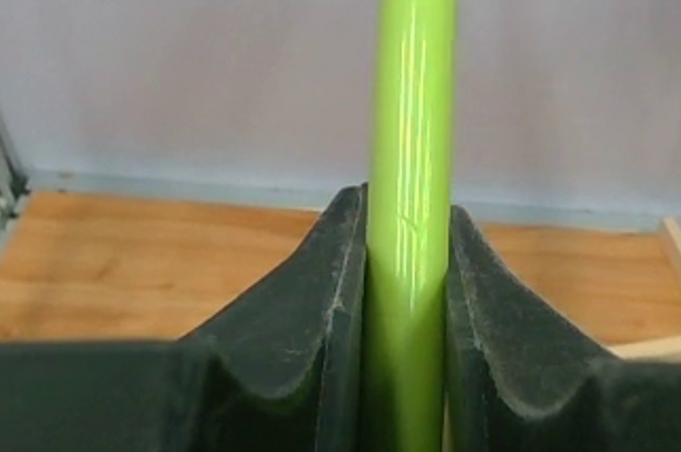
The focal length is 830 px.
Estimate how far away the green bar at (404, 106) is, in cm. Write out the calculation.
Actual size ≈ 1.1 cm
Edge pixels: (375, 105), (451, 108)
Apparent size = √((451 − 375)² + (108 − 105)²) = 76 px
Distance from the camera = focal length × actual size / apparent size = 830 × 1.1 / 76 = 12.0 cm
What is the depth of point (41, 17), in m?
0.679
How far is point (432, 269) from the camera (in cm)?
10.9
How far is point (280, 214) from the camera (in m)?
0.766
